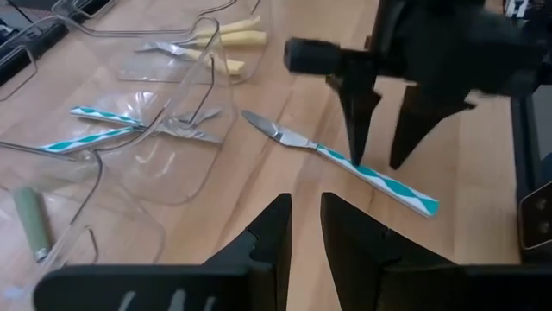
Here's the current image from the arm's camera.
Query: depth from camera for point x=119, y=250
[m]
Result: 0.248 m
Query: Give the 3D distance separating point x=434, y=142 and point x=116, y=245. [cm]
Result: 31.6 cm
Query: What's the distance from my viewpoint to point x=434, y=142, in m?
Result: 0.273 m
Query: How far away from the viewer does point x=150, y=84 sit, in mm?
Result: 398 mm
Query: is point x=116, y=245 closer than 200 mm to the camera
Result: no
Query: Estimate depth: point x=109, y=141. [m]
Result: 0.336 m
